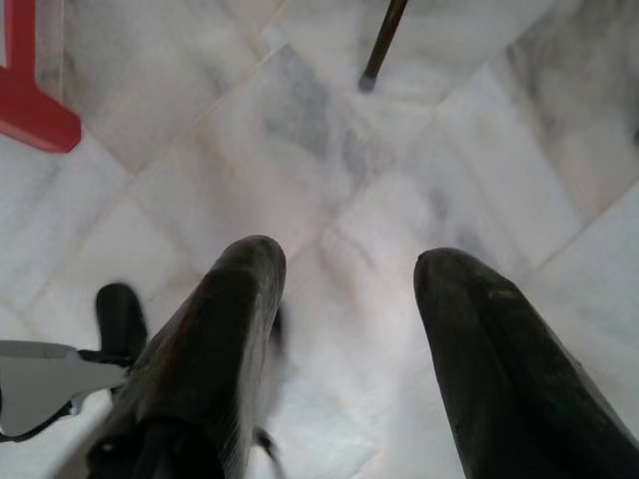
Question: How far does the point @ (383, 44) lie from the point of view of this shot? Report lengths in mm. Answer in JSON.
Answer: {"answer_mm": 557}

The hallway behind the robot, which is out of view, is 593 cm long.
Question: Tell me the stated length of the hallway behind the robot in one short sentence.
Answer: The hallway is 593 cm long.

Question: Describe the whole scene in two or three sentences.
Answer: Two dark gripper fingers reach in from the bottom of the view above a pale, marbled tile floor. Part of a red object shows at the upper left, a thin dark rod comes in from the top, and a grey and black object sits at the lower left. Nothing is held between the fingers.

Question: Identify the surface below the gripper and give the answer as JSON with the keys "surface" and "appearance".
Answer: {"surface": "tiled floor", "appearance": "white and grey marbled"}

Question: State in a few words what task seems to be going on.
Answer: Unclear; empty gripper above the floor

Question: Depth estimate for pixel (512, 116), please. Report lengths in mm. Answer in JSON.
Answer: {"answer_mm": 660}

